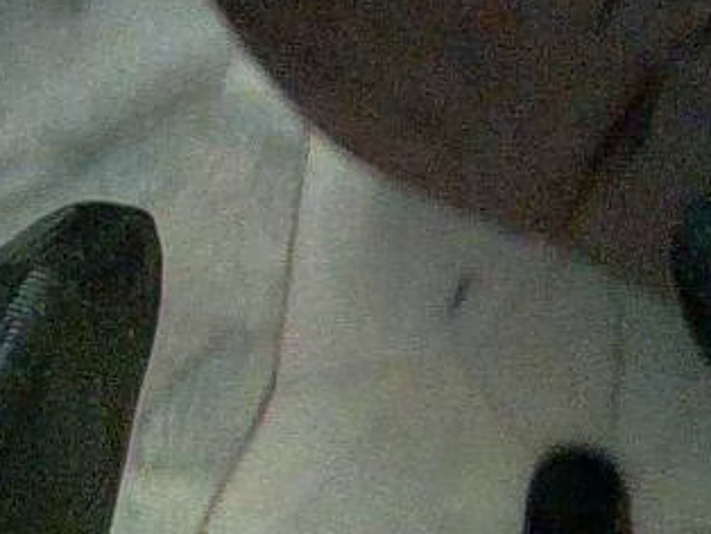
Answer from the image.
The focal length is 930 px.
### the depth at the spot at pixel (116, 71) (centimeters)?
75.8 centimetres

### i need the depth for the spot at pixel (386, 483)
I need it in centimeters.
66.6 centimetres

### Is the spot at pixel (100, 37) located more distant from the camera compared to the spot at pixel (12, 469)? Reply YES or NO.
YES

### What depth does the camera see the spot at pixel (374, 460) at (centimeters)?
67.1 centimetres

